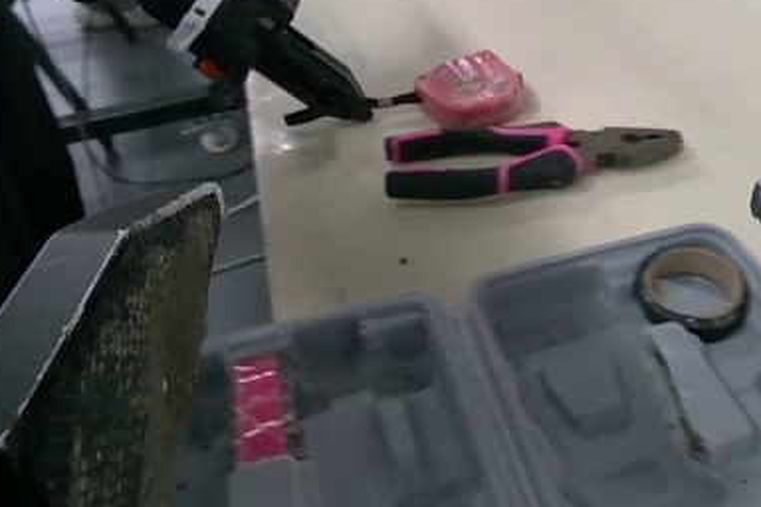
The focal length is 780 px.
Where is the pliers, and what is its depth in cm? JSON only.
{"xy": [553, 151], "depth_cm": 38.8}
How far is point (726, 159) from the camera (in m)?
0.400
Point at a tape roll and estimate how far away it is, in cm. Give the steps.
Position in the image: (680, 260)
Edge pixels: (641, 271), (745, 309)
Apparent size = sqrt((745 - 641)^2 + (309 - 271)^2) = 111 px
Physical size: about 4.2 cm
Depth = focal length * physical size / apparent size = 780 * 4.2 / 111 = 29.5 cm
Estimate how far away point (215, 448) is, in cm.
27.0
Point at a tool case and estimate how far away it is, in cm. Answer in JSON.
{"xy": [543, 462], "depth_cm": 25.3}
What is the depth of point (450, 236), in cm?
36.7
